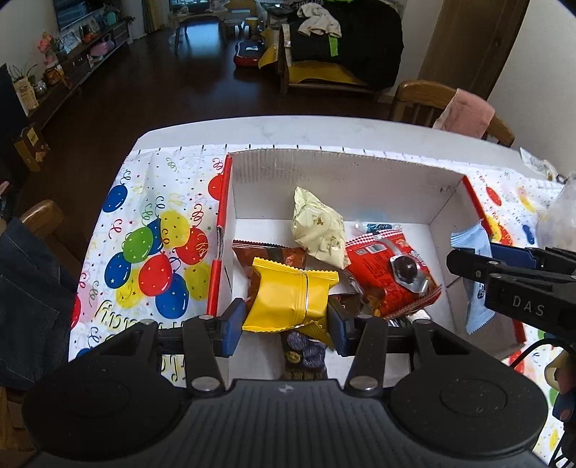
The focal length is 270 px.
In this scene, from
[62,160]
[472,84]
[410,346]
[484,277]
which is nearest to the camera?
[410,346]

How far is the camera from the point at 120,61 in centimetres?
232.0

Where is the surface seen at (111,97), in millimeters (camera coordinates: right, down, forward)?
(-1565, -1284, 1810)

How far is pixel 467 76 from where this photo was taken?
169.6 cm

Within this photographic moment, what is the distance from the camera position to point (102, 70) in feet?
7.17

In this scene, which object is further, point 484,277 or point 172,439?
point 484,277

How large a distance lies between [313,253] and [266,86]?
6.672 ft

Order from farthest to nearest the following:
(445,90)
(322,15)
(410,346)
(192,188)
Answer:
(322,15), (445,90), (192,188), (410,346)

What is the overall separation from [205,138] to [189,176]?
0.302ft

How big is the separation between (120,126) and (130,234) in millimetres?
1801

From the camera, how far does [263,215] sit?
331 mm

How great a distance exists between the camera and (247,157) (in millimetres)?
256

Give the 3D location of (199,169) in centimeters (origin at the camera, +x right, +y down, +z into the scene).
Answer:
(-12.8, -10.6, 37.9)

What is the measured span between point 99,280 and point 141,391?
298 mm

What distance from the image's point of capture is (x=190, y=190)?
0.36 m

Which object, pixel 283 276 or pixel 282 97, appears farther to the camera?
pixel 282 97

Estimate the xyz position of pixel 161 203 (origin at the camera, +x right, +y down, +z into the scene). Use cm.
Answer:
(-16.2, -4.8, 32.6)

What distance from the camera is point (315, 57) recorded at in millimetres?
1469

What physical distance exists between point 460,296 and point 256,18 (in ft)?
12.71

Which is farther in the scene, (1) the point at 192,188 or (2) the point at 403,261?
(1) the point at 192,188

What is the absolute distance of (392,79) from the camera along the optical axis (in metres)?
1.64

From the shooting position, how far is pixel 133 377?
0.184 ft

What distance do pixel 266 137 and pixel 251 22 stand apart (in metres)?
3.56
